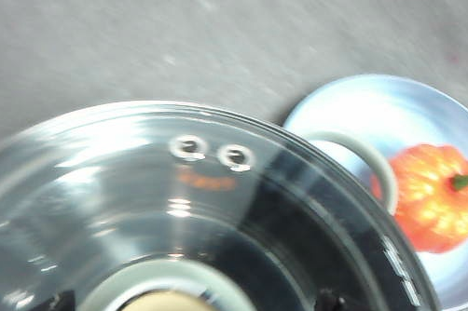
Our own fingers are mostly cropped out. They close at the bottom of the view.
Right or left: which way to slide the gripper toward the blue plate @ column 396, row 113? Right, judging by the image.
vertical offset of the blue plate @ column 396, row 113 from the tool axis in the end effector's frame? Move the gripper 2.6 centimeters up.
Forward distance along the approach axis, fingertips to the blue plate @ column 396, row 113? 27.3 centimeters or so.
